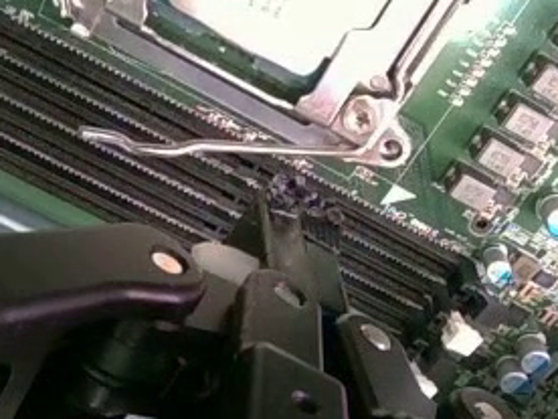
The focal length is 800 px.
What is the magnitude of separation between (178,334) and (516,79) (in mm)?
120

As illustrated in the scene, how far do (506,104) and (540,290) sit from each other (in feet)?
0.185

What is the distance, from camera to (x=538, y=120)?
7.52 inches

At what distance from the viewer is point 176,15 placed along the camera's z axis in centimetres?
18.5

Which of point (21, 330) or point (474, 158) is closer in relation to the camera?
point (21, 330)

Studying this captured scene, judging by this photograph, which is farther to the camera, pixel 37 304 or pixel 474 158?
pixel 474 158

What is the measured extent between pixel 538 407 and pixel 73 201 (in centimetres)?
14.8

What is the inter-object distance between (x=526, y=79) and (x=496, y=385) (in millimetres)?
93

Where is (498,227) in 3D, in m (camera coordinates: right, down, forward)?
(0.057, 0.005, 0.212)

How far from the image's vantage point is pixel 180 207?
0.209m

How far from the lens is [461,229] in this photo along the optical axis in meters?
0.213

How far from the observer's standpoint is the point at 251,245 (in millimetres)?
146

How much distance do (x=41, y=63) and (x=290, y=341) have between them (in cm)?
11.5

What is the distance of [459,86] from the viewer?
19.5cm

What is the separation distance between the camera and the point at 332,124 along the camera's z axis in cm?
19.3

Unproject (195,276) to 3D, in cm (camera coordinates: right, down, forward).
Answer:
(-1.2, 0.9, 11.1)

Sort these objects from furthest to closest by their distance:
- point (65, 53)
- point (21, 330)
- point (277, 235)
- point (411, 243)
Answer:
point (411, 243) → point (65, 53) → point (277, 235) → point (21, 330)

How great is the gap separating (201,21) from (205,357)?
9.5 cm

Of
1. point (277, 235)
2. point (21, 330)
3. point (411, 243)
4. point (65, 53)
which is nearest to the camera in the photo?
point (21, 330)

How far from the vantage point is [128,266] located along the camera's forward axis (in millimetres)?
104

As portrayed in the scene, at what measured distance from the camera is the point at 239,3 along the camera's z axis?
18.0cm

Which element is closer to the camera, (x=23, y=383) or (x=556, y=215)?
(x=23, y=383)

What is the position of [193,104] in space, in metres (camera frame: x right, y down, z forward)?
(-0.021, -0.025, 0.198)
